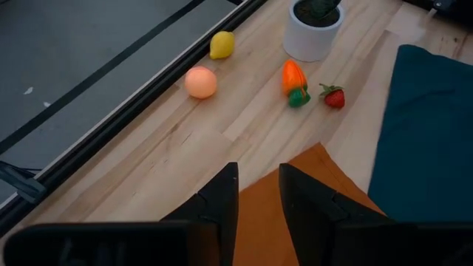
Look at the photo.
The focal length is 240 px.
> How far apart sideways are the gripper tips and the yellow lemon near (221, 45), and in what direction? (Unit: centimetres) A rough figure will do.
4 centimetres to the left
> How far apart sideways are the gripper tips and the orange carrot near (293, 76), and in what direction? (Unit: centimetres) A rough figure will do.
8 centimetres to the right
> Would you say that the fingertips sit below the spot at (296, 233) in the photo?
no
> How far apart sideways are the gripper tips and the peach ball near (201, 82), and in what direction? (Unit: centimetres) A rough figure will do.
7 centimetres to the left
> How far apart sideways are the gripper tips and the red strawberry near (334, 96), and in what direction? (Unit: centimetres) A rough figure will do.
15 centimetres to the right
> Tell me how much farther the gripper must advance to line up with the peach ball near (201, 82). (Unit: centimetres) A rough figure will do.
29 centimetres
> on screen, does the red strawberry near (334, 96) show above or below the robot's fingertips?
above
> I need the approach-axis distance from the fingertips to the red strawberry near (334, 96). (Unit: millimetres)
294 millimetres
